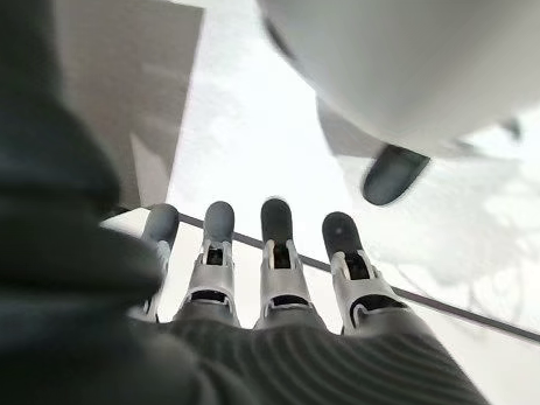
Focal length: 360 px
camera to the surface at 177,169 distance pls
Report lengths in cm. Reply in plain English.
The z-distance from the camera to the surface at 177,169 is 62.5 centimeters.

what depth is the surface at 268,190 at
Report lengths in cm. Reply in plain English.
The surface at 268,190 sits 59.5 centimeters from the camera.

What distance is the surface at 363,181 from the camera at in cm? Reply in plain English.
The range from the camera to the surface at 363,181 is 55.8 centimeters.

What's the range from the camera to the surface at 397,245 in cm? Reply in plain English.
From the viewpoint of this photo, the surface at 397,245 is 56.4 centimeters away.

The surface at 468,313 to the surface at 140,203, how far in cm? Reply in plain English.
The distance from the surface at 468,313 to the surface at 140,203 is 52.5 centimeters.

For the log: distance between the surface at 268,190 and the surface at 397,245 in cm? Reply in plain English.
The actual distance between the surface at 268,190 and the surface at 397,245 is close to 20.3 centimeters.

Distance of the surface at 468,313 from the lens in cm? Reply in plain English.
In this image, the depth of the surface at 468,313 is roughly 55.4 centimeters.

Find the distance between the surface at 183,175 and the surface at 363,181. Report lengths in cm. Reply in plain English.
From the surface at 183,175 to the surface at 363,181 it is 29.3 centimeters.

